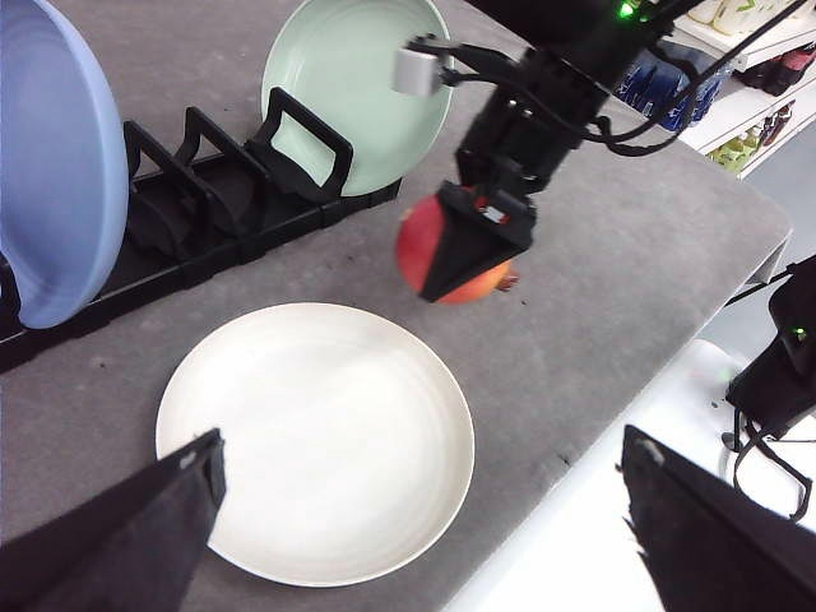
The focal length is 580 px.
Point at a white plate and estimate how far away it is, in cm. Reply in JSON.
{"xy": [341, 415], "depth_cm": 40.9}
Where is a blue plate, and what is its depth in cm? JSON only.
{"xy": [64, 160], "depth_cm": 35.2}
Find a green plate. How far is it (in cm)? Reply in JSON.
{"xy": [333, 56], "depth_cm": 56.9}
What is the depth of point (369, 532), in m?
0.356
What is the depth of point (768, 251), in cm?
74.8
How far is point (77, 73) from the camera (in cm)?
30.7
